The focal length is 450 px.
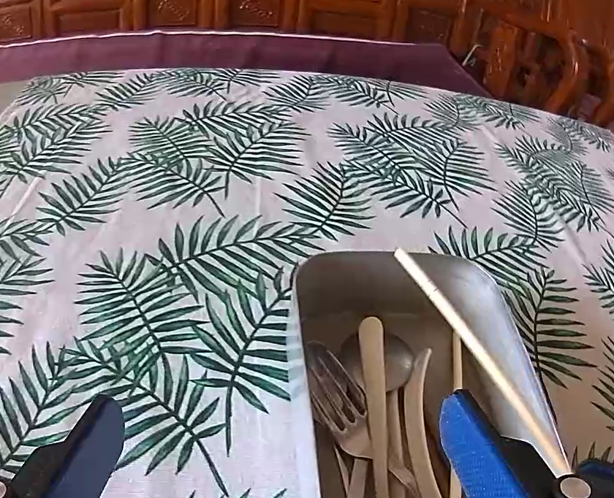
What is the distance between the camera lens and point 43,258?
0.287 meters

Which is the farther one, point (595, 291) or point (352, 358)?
point (595, 291)

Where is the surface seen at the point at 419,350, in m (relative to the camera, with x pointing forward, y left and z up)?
(0.270, -0.071, -0.063)

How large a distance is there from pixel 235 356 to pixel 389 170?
0.254 meters

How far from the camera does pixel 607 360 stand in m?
0.288

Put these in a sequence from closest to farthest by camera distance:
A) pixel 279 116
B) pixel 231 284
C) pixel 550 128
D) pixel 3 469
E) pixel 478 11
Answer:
pixel 3 469 → pixel 231 284 → pixel 279 116 → pixel 550 128 → pixel 478 11

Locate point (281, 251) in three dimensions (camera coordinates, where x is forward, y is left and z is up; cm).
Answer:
(32.4, 1.8, -0.2)

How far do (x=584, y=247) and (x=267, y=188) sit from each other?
31.5 centimetres

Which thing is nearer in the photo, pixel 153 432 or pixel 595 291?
pixel 153 432

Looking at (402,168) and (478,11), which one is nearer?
(402,168)

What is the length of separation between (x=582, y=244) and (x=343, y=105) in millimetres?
315

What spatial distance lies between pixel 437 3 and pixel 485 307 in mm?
1160

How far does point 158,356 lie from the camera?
246 millimetres

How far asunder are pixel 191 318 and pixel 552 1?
1464 mm

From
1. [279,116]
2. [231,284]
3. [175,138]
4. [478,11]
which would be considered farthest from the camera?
[478,11]

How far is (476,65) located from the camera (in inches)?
40.99

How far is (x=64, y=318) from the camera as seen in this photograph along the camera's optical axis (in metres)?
0.252

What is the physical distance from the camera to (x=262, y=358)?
0.838 ft

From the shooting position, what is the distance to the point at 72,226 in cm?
31.3

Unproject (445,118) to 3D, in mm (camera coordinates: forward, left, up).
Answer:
(546, -179, 169)

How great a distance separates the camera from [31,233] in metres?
0.303

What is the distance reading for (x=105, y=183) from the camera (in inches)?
14.08

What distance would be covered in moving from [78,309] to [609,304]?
42.4 cm
